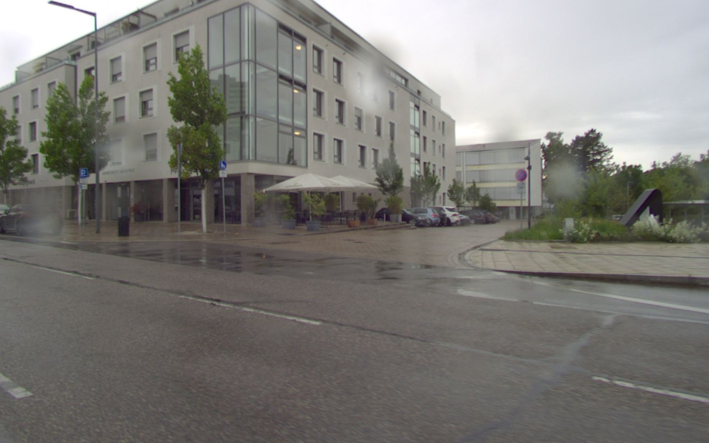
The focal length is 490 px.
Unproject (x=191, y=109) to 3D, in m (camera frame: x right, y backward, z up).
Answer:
(-7.37, -21.62, 4.90)

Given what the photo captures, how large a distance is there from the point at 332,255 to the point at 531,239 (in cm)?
1110

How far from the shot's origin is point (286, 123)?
1222 inches

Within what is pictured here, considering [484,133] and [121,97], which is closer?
[484,133]

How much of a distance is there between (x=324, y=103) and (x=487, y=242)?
17.2m

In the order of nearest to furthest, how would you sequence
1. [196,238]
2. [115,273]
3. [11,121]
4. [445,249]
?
1. [115,273]
2. [445,249]
3. [196,238]
4. [11,121]

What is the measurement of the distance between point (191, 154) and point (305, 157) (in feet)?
37.5

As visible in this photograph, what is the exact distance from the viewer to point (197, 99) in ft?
73.4

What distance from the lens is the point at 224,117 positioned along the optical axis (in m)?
22.5

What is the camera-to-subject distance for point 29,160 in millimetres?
44784

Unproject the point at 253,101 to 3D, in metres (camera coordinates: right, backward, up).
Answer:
(-5.74, -27.52, 6.62)

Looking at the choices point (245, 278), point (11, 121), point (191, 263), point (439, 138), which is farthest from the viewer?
point (439, 138)

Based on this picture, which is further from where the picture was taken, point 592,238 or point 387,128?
point 387,128

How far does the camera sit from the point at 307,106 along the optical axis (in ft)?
109

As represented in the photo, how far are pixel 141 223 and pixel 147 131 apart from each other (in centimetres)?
621

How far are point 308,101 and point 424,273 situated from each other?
2423 centimetres

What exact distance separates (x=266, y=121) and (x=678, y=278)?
2303 cm

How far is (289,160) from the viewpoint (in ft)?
121

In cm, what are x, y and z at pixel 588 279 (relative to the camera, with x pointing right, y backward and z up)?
(469, -1038, -113)

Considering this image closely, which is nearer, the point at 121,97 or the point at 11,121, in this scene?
the point at 121,97

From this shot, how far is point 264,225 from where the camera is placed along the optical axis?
86.8 ft

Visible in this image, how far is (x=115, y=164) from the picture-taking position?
118 feet

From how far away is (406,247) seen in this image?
1870 cm
